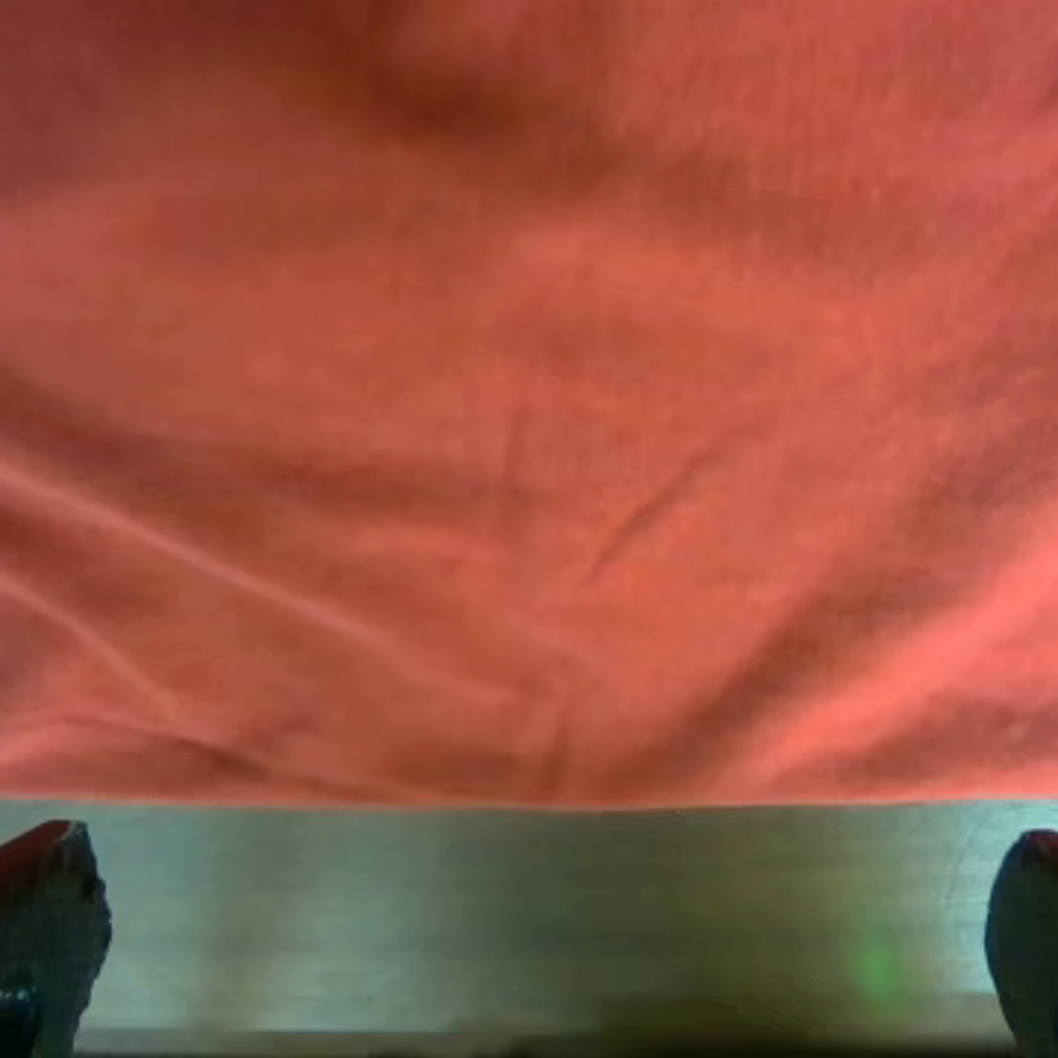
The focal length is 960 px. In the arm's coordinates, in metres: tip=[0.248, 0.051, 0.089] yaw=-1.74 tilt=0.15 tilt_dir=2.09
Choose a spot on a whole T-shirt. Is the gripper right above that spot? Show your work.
Whole T-shirt: at (486, 401)
Going straight down, the gripper lands at: (610, 449)
Error right in the picture ≈ -0.024 m
Error up in the picture ≈ 0.008 m
Picture right, in the arm's axes = (cos(yaw), sin(yaw)) = (cos(-1.74), sin(-1.74)) = (-0.168, -0.986)
Picture up, in the arm's axes = (-sin(yaw), cos(yaw)) = (0.986, -0.168)
Move = error right × picture right + error up × picture up = -0.024 × (-0.168, -0.986) + 0.008 × (0.986, -0.168) = (0.012, 0.022) m
Goal = tip + move = (0.248, 0.051) + (0.012, 0.022) = (0.260, 0.073) m
Distance to move = √(0.012² + 0.022²) = 0.025 m
Lined up (within 0.02 m)? 0.025 ≥ 0.02, so no
